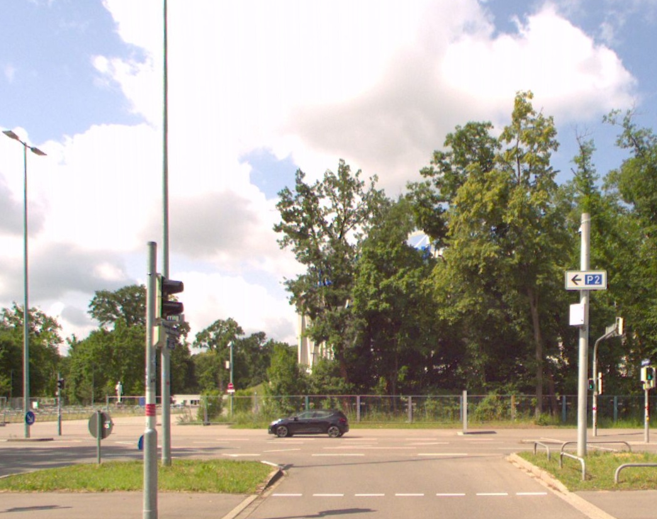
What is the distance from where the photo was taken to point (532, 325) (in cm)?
4405

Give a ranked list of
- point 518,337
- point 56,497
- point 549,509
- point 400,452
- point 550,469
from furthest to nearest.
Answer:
1. point 518,337
2. point 400,452
3. point 550,469
4. point 56,497
5. point 549,509

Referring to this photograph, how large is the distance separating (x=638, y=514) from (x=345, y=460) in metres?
9.02

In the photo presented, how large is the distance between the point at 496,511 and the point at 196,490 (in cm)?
533

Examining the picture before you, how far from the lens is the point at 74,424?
4699cm

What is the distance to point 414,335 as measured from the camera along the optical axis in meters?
42.7

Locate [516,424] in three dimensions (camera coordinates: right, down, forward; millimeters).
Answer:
(12002, 10077, 36702)

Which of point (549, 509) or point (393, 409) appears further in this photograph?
point (393, 409)

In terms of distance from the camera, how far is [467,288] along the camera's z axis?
37431 mm

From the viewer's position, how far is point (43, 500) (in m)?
9.85

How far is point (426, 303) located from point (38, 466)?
105 ft

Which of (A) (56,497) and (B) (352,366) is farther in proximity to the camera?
(B) (352,366)

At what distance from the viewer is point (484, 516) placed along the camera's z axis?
7542 millimetres

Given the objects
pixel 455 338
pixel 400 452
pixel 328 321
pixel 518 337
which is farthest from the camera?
pixel 455 338

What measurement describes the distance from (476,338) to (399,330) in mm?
6923

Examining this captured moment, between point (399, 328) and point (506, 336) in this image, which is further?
point (399, 328)

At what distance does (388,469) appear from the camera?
1331cm

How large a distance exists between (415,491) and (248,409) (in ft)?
126

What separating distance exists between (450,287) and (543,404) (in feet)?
35.7

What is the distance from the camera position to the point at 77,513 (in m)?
8.31

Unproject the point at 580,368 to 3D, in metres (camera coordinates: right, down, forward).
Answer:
(18.87, 7.58, 42.89)

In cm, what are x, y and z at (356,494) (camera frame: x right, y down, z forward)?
(44, 379, 969)

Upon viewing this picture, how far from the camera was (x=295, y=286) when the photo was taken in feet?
146
